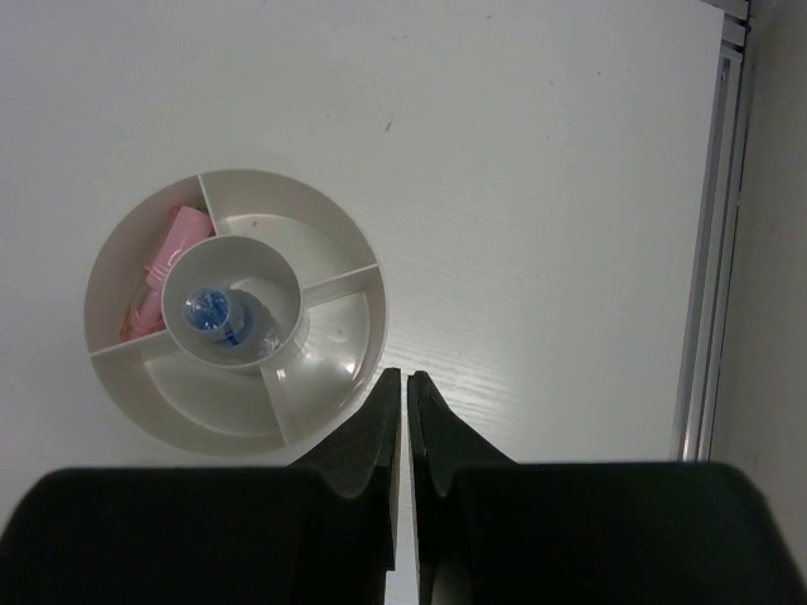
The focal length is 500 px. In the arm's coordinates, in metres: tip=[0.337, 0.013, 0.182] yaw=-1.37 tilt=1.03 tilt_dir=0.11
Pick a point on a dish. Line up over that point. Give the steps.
Dish: at (330, 212)
Going straight down, the gripper lands at: (359, 388)
Offset right in the image: about -0.023 m
Offset up in the image: about 0.094 m
Image right, in the arm's axes = (cos(yaw), sin(yaw)) = (cos(-1.37), sin(-1.37)) = (0.199, -0.980)
Image up, in the arm's axes = (-sin(yaw), cos(yaw)) = (0.980, 0.199)
Move = offset right * image right + offset up * image up = -0.023 * (0.199, -0.980) + 0.094 * (0.980, 0.199) = (0.088, 0.041) m
Goal = tip + move = (0.337, 0.013) + (0.088, 0.041) = (0.425, 0.054) m
Length of the move = sqrt(0.088^2 + 0.041^2) = 0.097 m
Lined up to begin with (within 0.02 m)? 0.097 >= 0.02, so no
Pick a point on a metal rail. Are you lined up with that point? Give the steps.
Metal rail: at (718, 227)
Going straight down, the gripper lands at: (359, 388)
Offset right in the image: about 0.312 m
Offset up in the image: about 0.139 m
Image right, in the arm's axes = (cos(yaw), sin(yaw)) = (cos(-1.37), sin(-1.37)) = (0.199, -0.980)
Image up, in the arm's axes = (-sin(yaw), cos(yaw)) = (0.980, 0.199)
Move = offset right * image right + offset up * image up = 0.312 * (0.199, -0.980) + 0.139 * (0.980, 0.199) = (0.198, -0.278) m
Goal = tip + move = (0.337, 0.013) + (0.198, -0.278) = (0.535, -0.265) m
Length of the move = sqrt(0.198^2 + (-0.278)^2) = 0.341 m
Lined up (within 0.02 m)? 0.341 >= 0.02, so no
